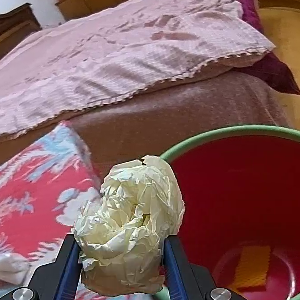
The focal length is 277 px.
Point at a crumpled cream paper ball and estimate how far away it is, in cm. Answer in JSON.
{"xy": [131, 227], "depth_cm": 11.5}
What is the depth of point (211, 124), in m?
0.638
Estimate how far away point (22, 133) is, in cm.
94.7
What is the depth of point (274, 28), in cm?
169.5
